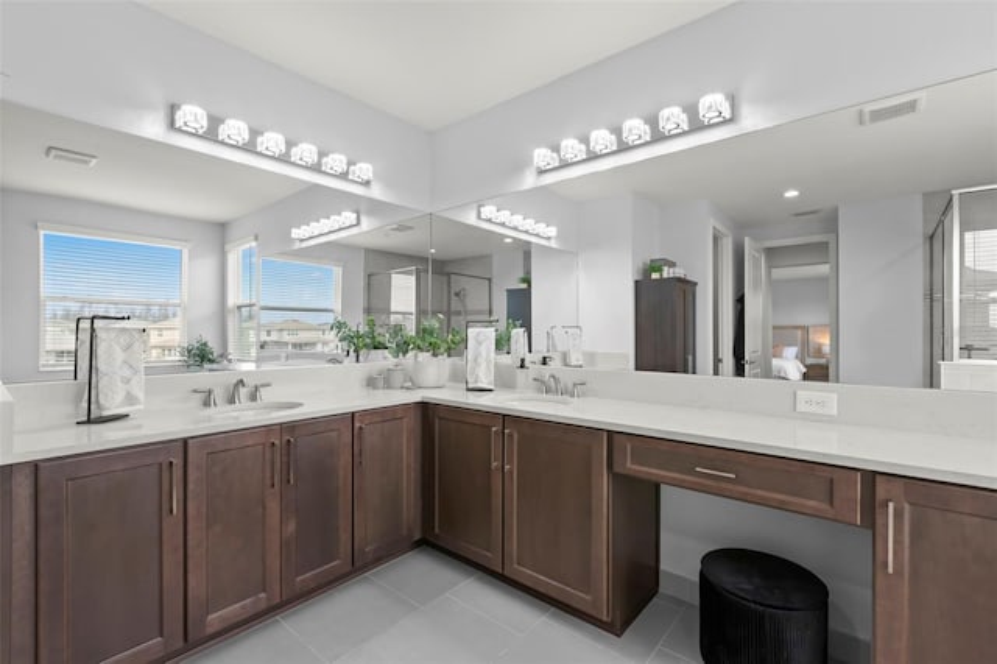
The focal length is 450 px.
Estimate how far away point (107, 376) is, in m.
1.758
